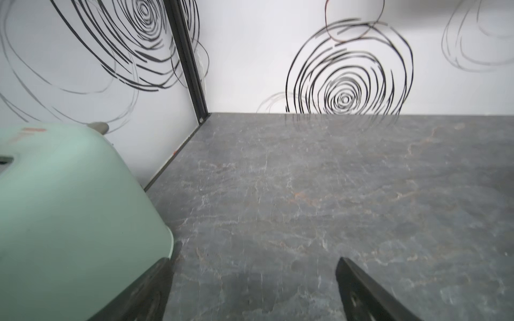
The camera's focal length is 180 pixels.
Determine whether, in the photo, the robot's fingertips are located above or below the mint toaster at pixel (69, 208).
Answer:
Below.
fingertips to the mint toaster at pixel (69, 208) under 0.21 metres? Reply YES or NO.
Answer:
YES.
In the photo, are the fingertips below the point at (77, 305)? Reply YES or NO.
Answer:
NO.
